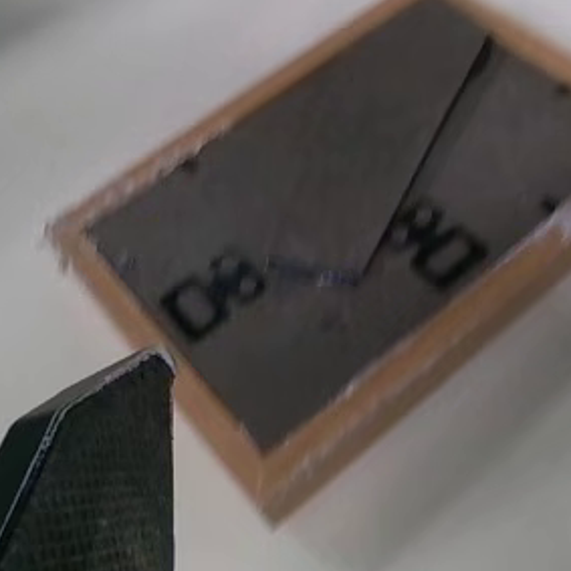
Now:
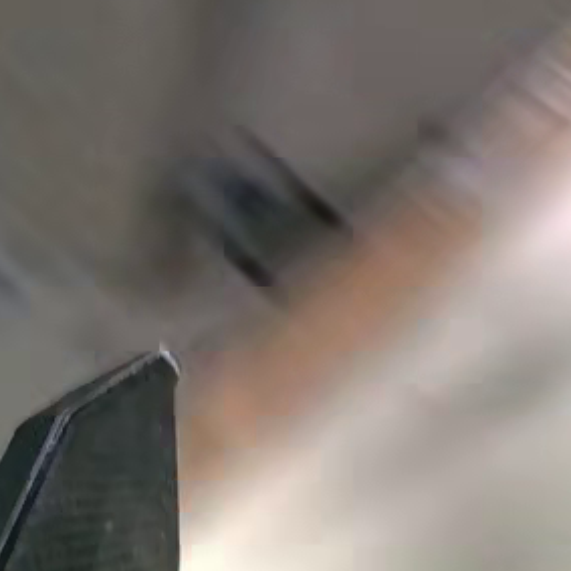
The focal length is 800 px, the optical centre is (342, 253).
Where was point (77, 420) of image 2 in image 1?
on the gripper
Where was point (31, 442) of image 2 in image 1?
on the gripper
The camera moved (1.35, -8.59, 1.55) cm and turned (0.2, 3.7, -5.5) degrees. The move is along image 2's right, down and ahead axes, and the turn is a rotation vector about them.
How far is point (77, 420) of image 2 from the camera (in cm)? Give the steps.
Same point in image 1: it moves with the camera, so can't triangulate
Estimated depth ~ 8.3 cm
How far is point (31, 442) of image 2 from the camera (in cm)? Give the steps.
Same point in image 1: it moves with the camera, so can't triangulate
Estimated depth ~ 7.9 cm
